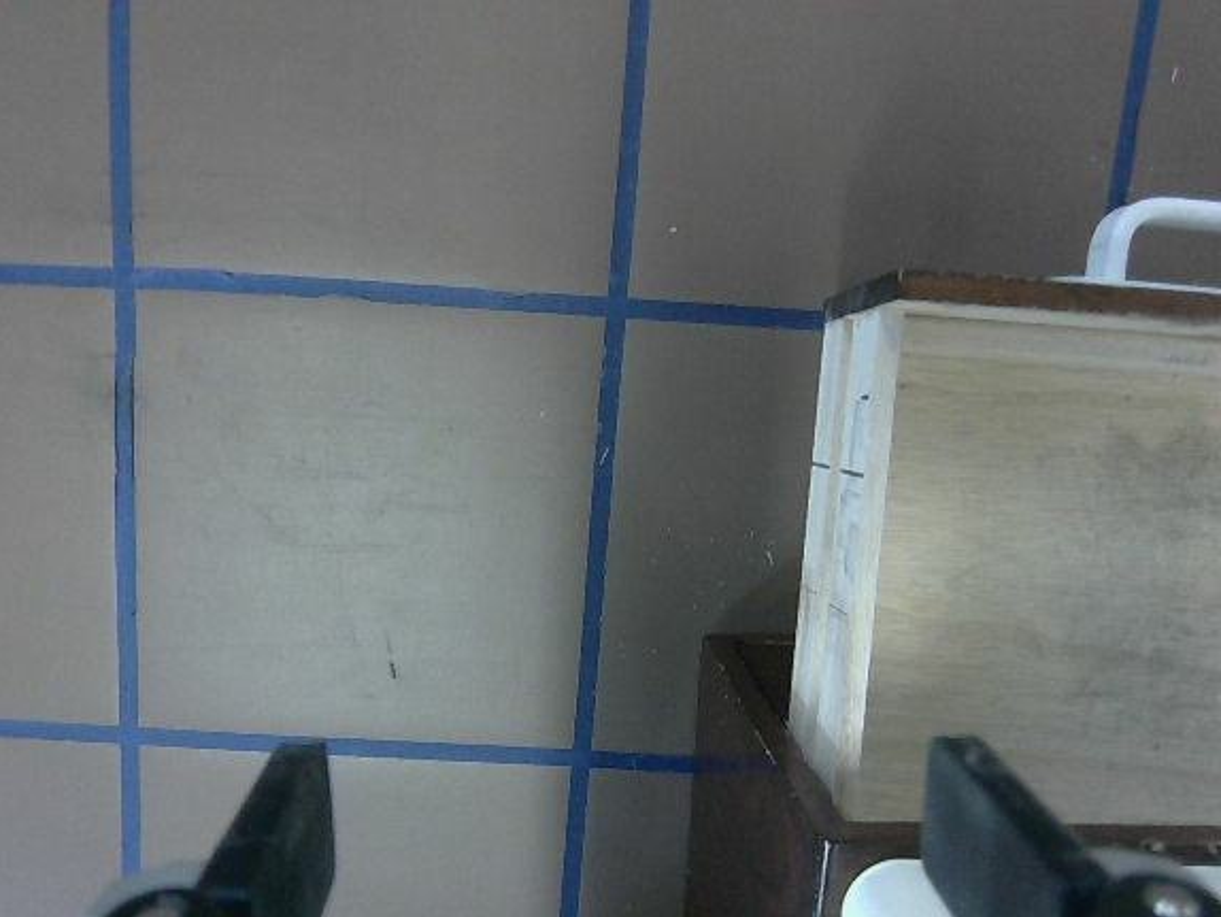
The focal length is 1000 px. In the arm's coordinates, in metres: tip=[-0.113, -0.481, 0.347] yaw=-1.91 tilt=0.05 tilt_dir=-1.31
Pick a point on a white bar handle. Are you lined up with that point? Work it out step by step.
White bar handle: pixel (1190, 213)
Where the gripper would land: (568, 463)
Gap right in the image ≈ 0.209 m
Gap up in the image ≈ 0.102 m
Image right, in the arm's axes = (cos(yaw), sin(yaw)) = (cos(-1.91), sin(-1.91)) = (-0.333, -0.943)
Image up, in the arm's axes = (-sin(yaw), cos(yaw)) = (0.943, -0.333)
Move = gap right × image right + gap up × image up = 0.209 × (-0.333, -0.943) + 0.102 × (0.943, -0.333) = (0.027, -0.231) m
Goal = tip + move = (-0.113, -0.481) + (0.027, -0.231) = (-0.086, -0.712) m
Distance to move = √(0.027² + (-0.231)²) = 0.233 m
Lined up (within 0.02 m)? 0.233 ≥ 0.02, so no
